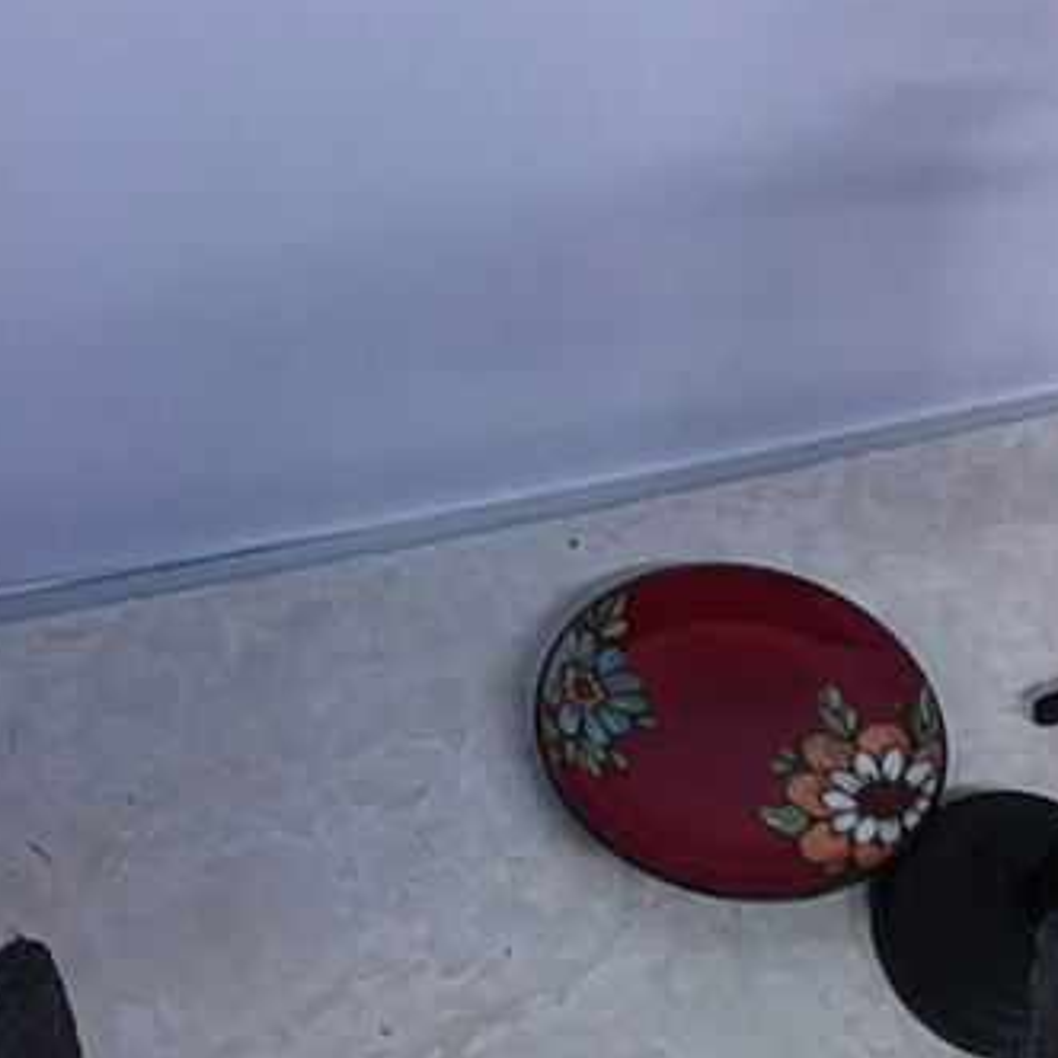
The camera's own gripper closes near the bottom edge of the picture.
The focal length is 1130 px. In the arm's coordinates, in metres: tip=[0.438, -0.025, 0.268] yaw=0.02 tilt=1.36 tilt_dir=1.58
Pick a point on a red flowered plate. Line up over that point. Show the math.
Red flowered plate: pixel (739, 727)
Spot straight below the gripper: below the image
Error right in the image: about 0.088 m
Error up in the image: about 0.224 m
Image right, in the arm's axes = (cos(yaw), sin(yaw)) = (cos(0.02), sin(0.02)) = (1.000, 0.020)
Image up, in the arm's axes = (-sin(yaw), cos(yaw)) = (-0.020, 1.000)
Move = error right * image right + error up * image up = 0.088 * (1.000, 0.020) + 0.224 * (-0.020, 1.000) = (0.084, 0.226) m
New position = tip + move = (0.438, -0.025) + (0.084, 0.226) = (0.522, 0.201) m
Length of the move = sqrt(0.084^2 + 0.226^2) = 0.241 m
Lined up already (within 0.02 m)? 0.241 >= 0.02, so no
